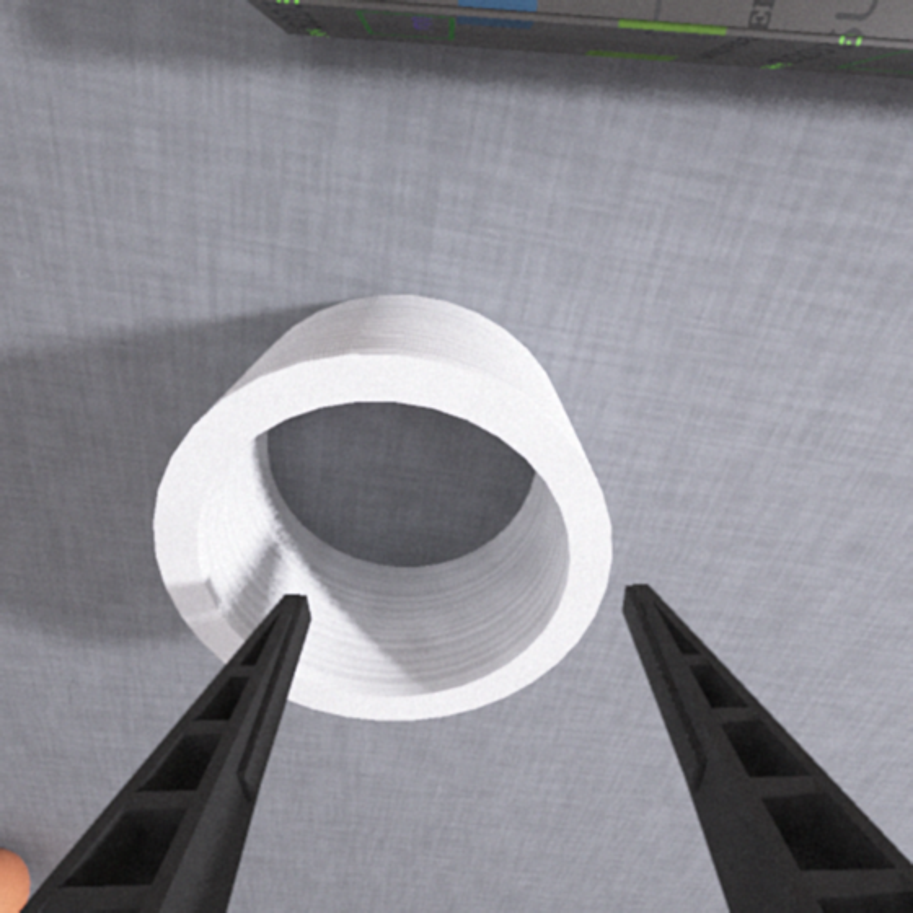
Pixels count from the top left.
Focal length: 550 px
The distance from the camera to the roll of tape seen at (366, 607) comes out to 16 centimeters.
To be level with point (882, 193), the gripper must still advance 6 centimeters.
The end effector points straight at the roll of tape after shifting 3 centimeters left and 4 centimeters down.
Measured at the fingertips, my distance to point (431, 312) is 6 centimeters.
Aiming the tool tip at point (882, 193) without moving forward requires 10 centimeters right and 7 centimeters up.
